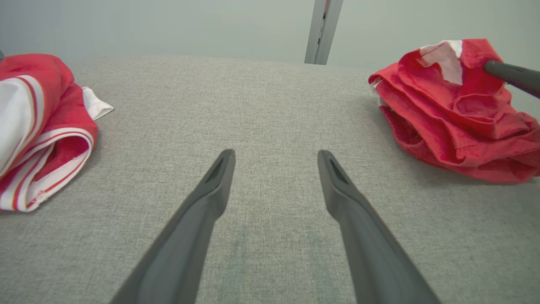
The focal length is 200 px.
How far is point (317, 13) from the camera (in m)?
0.573
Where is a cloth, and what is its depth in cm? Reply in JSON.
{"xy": [460, 129], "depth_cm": 15.8}
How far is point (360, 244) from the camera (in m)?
0.061
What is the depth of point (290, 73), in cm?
33.0
